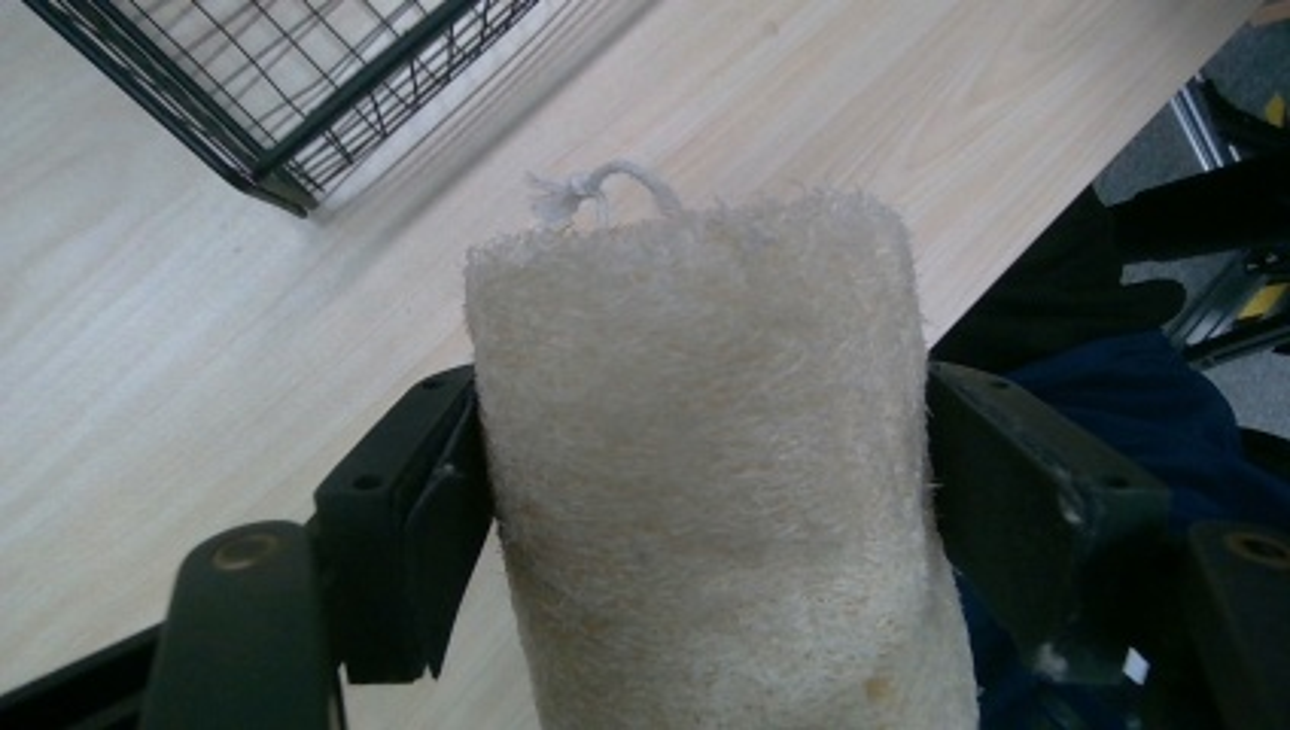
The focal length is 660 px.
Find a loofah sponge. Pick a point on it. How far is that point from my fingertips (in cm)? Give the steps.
Where the fingertips would meet: pixel (701, 409), depth ≈ 11.4 cm
Loofah sponge: pixel (716, 469), depth ≈ 7.4 cm
Ahead = object depth − fingertip depth = 7.4 − 11.4 = -4.0 cm
Right of the fingertips ≈ -0.2 cm
Down from the fingertips ≈ 0.4 cm
Distance = √(ahead² + right² + down²) = √((-4.0)² + (-0.2)² + 0.4²) = 4.0 cm
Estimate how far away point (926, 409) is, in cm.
9.1
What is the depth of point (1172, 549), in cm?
6.6
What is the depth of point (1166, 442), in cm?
35.4
